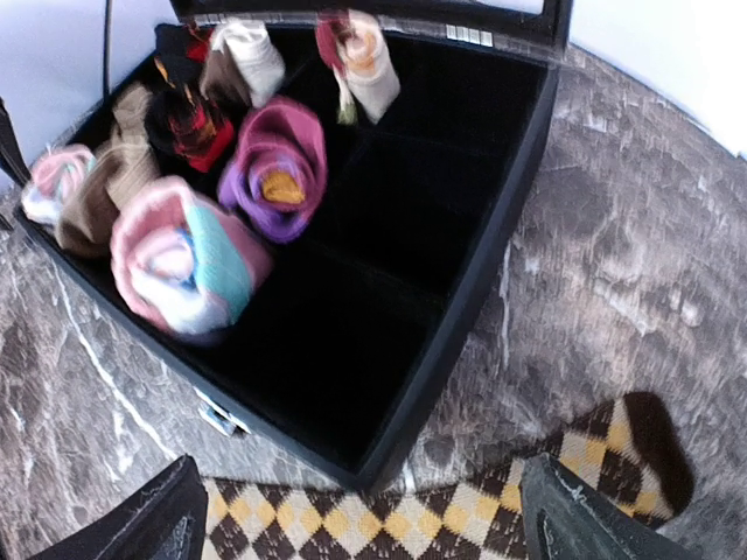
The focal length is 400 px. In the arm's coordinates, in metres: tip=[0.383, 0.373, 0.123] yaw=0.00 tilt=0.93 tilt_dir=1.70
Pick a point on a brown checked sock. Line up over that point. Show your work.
Brown checked sock: at (621, 448)
Going straight down, the gripper lands at: (383, 479)
Error right in the image ≈ 0.117 m
Error up in the image ≈ 0.000 m
Image right, in the arm's axes = (cos(yaw), sin(yaw)) = (cos(0.00), sin(0.00)) = (1.000, 0.000)
Image up, in the arm's axes = (-sin(yaw), cos(yaw)) = (0.000, 1.000)
Move = error right × image right + error up × image up = 0.117 × (1.000, 0.000) + 0.000 × (0.000, 1.000) = (0.117, 0.000) m
Target = tip + move = (0.383, 0.373) + (0.117, 0.000) = (0.500, 0.373) m
Length of the move = √(0.117² + 0.000²) = 0.117 m
Lined up before moving (within 0.02 m)? 0.117 ≥ 0.02, so no
